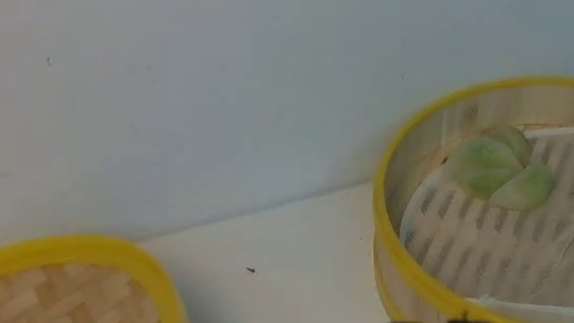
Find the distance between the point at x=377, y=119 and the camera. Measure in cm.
~71.4 centimetres

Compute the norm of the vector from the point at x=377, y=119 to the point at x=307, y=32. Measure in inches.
~4.1 inches

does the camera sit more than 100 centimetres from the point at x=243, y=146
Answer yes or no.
No

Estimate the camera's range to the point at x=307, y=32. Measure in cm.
~64.5 centimetres

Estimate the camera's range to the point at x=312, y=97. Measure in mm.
~683 millimetres

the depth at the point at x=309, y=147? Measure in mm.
~713 millimetres

